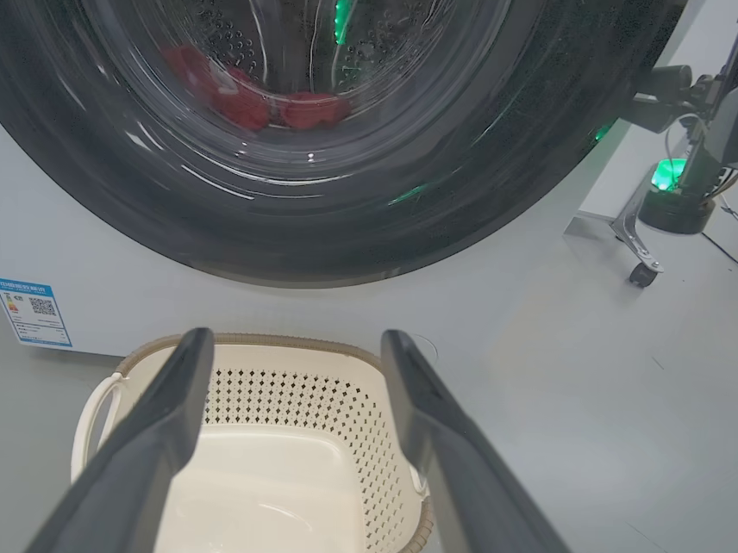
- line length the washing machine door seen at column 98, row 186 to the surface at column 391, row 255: 253 millimeters
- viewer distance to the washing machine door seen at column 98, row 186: 324 millimeters
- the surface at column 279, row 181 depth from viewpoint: 366 millimeters
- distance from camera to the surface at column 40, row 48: 268 millimeters
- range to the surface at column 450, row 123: 336 millimeters
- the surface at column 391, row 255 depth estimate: 369 millimeters
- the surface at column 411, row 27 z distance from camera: 341 millimeters
